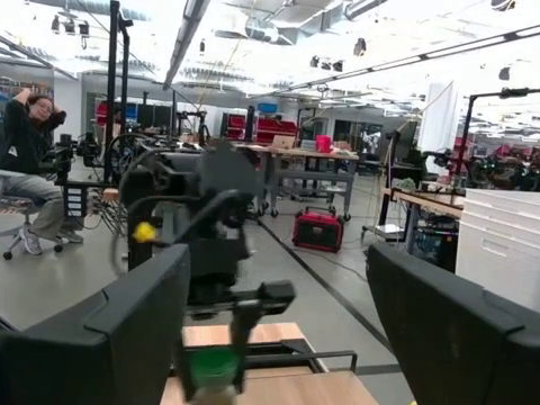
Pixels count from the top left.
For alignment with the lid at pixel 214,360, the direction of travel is left.
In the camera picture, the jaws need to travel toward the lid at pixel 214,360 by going down.
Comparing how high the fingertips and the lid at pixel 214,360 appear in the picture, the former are higher.
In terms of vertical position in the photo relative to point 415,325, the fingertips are further up.
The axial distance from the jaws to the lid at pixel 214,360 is 16.0 centimetres.
